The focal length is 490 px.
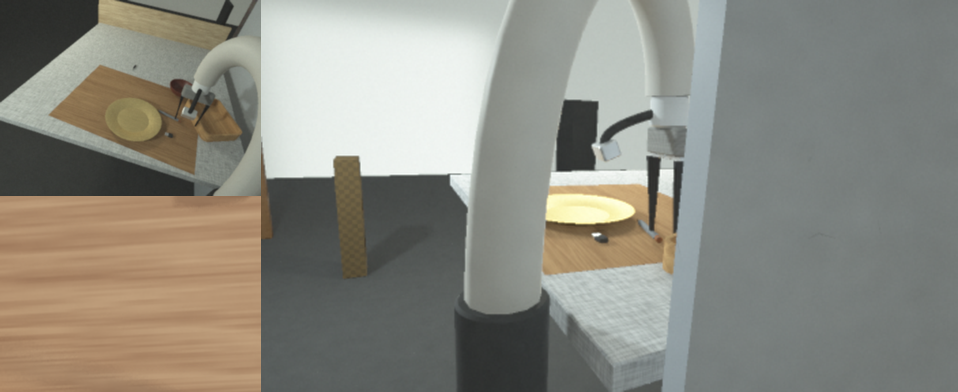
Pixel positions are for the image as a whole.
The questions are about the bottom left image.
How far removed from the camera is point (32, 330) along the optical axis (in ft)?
0.48

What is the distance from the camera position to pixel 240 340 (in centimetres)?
14.3

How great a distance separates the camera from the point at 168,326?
0.14 meters

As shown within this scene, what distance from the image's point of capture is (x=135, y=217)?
0.13m

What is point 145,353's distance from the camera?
14.7 cm

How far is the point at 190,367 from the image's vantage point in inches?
5.80

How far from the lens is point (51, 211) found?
135mm

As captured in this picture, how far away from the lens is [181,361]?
147mm
